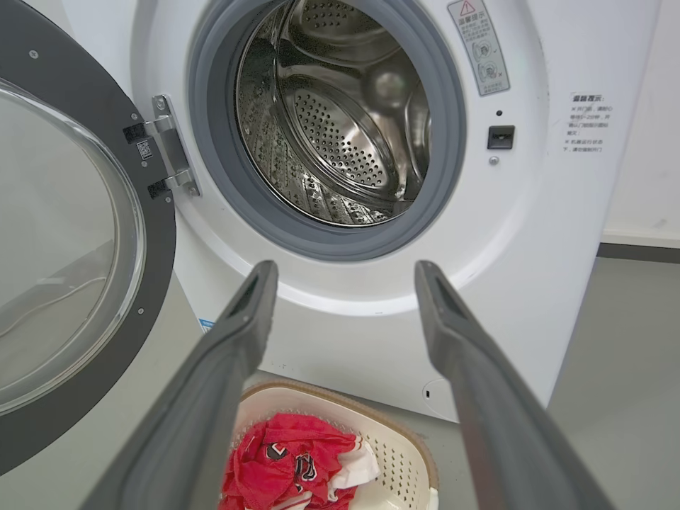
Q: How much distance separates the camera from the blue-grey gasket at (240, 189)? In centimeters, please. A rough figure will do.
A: Approximately 50cm.
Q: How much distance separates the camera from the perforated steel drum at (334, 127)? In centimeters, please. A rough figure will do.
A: Approximately 77cm.
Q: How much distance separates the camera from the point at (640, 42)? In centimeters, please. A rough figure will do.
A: Approximately 24cm.
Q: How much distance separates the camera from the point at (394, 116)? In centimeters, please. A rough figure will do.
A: Approximately 73cm.
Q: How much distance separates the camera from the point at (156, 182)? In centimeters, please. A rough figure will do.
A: Approximately 46cm.
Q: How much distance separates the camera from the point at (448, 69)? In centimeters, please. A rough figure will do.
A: Approximately 32cm.
